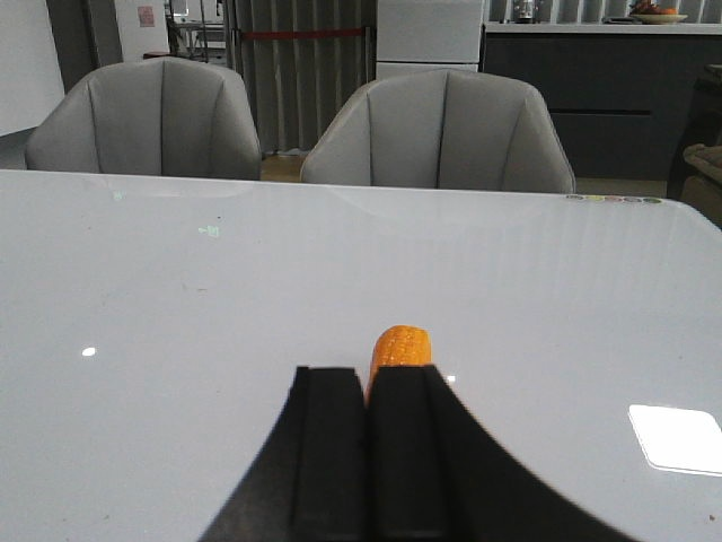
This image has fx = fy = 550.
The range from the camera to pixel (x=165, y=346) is 47.7 centimeters.
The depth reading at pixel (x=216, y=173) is 117.0 centimeters.
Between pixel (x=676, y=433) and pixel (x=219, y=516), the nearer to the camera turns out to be pixel (x=219, y=516).
